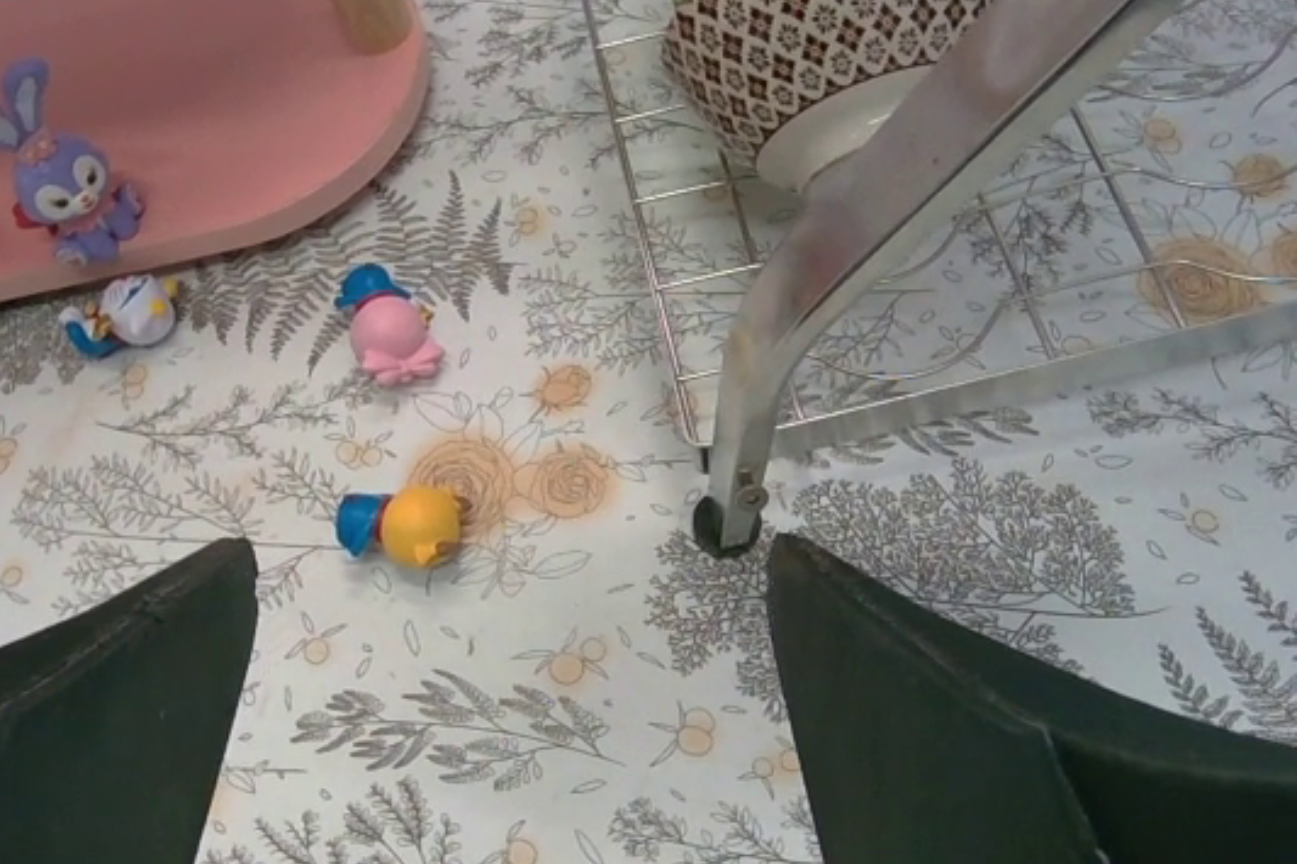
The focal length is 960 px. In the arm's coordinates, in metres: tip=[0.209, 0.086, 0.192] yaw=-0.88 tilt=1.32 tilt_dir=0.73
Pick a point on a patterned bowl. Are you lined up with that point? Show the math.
Patterned bowl: at (796, 47)
Where the gripper would land if lowered vertically: (609, 733)
Offset right in the picture ~ 0.070 m
Offset up in the picture ~ 0.174 m
Picture right, in the arm's axes = (cos(yaw), sin(yaw)) = (cos(-0.88), sin(-0.88)) = (0.637, -0.771)
Picture up, in the arm's axes = (-sin(yaw), cos(yaw)) = (0.771, 0.637)
Move = offset right * picture right + offset up * picture up = 0.070 * (0.637, -0.771) + 0.174 * (0.771, 0.637) = (0.179, 0.057) m
New position = tip + move = (0.209, 0.086) + (0.179, 0.057) = (0.388, 0.143) m
Distance to move = sqrt(0.179**2 + 0.057**2) = 0.188 m
Lined up (within 0.02 m)? 0.188 >= 0.02, so no
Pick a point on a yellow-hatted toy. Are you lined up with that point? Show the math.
Yellow-hatted toy: at (417, 524)
Where the gripper would land if lowered vertically: (609, 733)
Offset right in the picture ~ -0.061 m
Offset up in the picture ~ 0.066 m
Picture right, in the arm's axes = (cos(yaw), sin(yaw)) = (cos(-0.88), sin(-0.88)) = (0.637, -0.771)
Picture up, in the arm's axes = (-sin(yaw), cos(yaw)) = (0.771, 0.637)
Move = offset right * picture right + offset up * picture up = -0.061 * (0.637, -0.771) + 0.066 * (0.771, 0.637) = (0.012, 0.089) m
New position = tip + move = (0.209, 0.086) + (0.012, 0.089) = (0.221, 0.175) m
Distance to move = sqrt(0.012**2 + 0.089**2) = 0.090 m
Lined up (within 0.02 m)? 0.090 >= 0.02, so no
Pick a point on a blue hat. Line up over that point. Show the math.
Blue hat: at (363, 281)
Where the gripper would land if lowered vertically: (609, 733)
Offset right in the picture ~ -0.089 m
Offset up in the picture ~ 0.169 m
Picture right, in the arm's axes = (cos(yaw), sin(yaw)) = (cos(-0.88), sin(-0.88)) = (0.637, -0.771)
Picture up, in the arm's axes = (-sin(yaw), cos(yaw)) = (0.771, 0.637)
Move = offset right * picture right + offset up * picture up = -0.089 * (0.637, -0.771) + 0.169 * (0.771, 0.637) = (0.074, 0.176) m
New position = tip + move = (0.209, 0.086) + (0.074, 0.176) = (0.283, 0.262) m
Distance to move = sqrt(0.074**2 + 0.176**2) = 0.191 m
Already lined up (within 0.02 m)? 0.191 >= 0.02, so no
